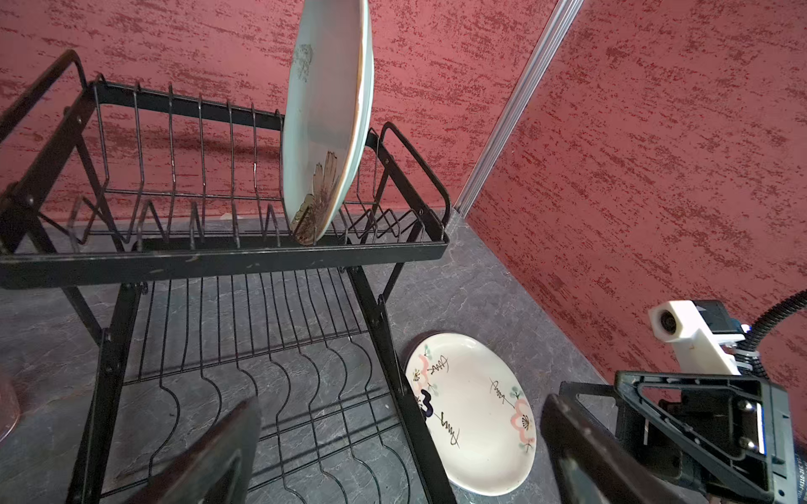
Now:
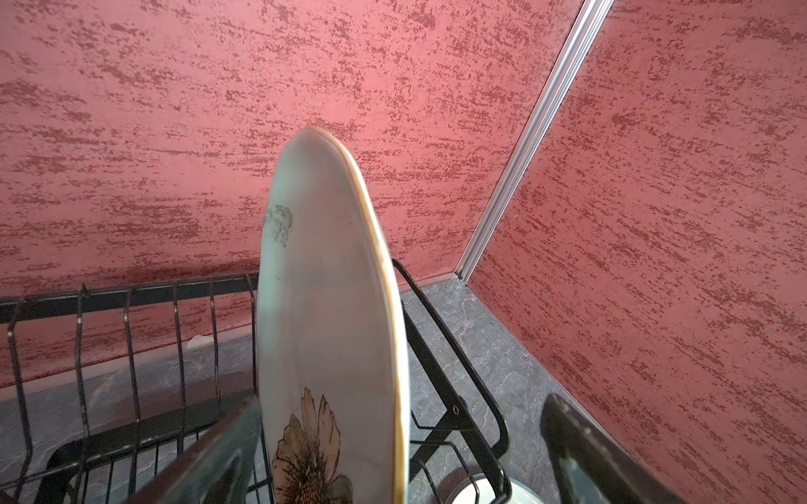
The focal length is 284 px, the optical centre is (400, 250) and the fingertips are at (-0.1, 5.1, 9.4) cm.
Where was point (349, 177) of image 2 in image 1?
out of view
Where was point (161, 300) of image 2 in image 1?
[221, 119]
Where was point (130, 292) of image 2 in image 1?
[200, 103]
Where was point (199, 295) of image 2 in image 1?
[247, 123]
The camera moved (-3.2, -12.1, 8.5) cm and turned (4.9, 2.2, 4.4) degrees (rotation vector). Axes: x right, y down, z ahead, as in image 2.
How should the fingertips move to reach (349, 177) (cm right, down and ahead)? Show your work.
Match in image 1: out of view, so can't triangulate
Estimated depth ≈ 8.5 cm
Right of the camera ≈ -1.5 cm
Down from the camera ≈ -2.0 cm
Offset = (right, down, depth) - fingertips = (-1.5, -2.0, 8.5) - (-0.1, 5.1, 9.4) = (-1.4, -7.1, -0.9) cm
Between the fingers? no
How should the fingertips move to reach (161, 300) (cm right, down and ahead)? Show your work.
Match in image 1: (221, 119)
Lens distortion: small, but non-square pixels can throw off triangulation
Estimated depth ≈ 20.5 cm
Right of the camera ≈ -17.3 cm
Down from the camera ≈ 3.4 cm
Offset = (right, down, depth) - fingertips = (-17.3, 3.4, 20.5) - (-0.1, 5.1, 9.4) = (-17.2, -1.7, 11.1) cm
Between the fingers? no
